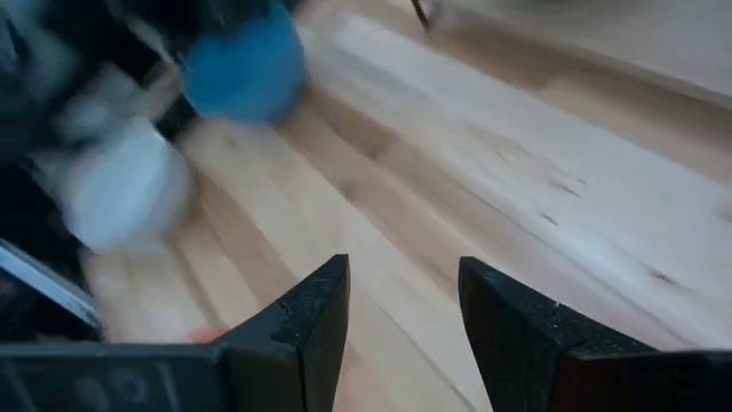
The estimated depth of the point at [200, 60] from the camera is 43.0cm.
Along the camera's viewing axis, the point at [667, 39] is 24.4cm out.
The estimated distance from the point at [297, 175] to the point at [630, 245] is 30.2cm.
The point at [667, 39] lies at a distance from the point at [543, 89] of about 8.7cm.
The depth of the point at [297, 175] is 40.2cm.
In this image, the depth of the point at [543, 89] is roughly 31.5cm.
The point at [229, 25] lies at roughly 32.0cm from the camera.
